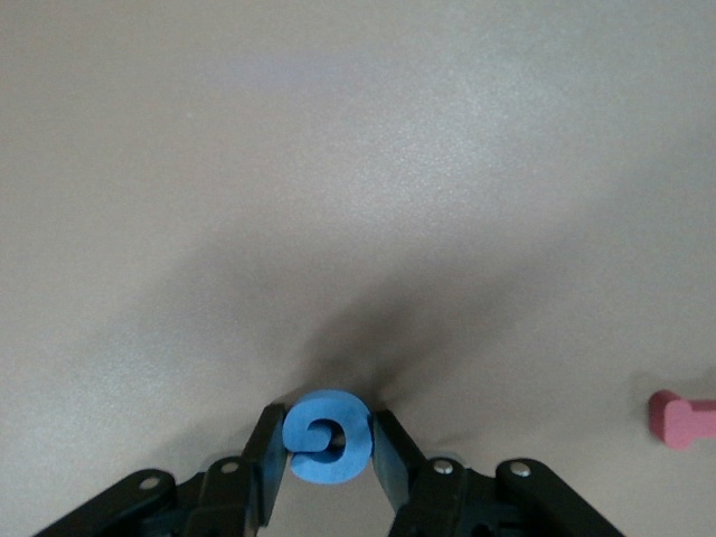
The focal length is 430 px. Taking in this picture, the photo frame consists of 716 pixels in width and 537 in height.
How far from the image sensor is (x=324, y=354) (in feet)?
0.491

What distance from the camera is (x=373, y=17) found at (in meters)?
0.135

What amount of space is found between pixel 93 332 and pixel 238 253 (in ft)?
0.203

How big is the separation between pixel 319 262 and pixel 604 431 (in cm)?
11.3

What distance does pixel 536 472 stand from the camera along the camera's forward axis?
0.109 metres

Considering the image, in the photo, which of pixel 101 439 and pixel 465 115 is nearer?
pixel 465 115

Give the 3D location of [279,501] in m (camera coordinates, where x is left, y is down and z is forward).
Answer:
(0.030, 0.085, 0.157)

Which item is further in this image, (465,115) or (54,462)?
(54,462)

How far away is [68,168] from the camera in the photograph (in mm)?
148

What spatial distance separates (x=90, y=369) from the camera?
0.513ft

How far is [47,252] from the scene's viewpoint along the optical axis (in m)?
0.152

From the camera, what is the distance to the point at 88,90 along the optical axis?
0.473 ft

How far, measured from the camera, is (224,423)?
155mm

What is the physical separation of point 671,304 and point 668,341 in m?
0.012

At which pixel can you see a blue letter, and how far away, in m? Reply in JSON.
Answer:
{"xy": [327, 436], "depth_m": 0.146}

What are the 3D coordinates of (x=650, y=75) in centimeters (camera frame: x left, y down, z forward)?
(-8.9, -6.0, 13.2)

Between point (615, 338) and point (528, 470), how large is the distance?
0.197 ft
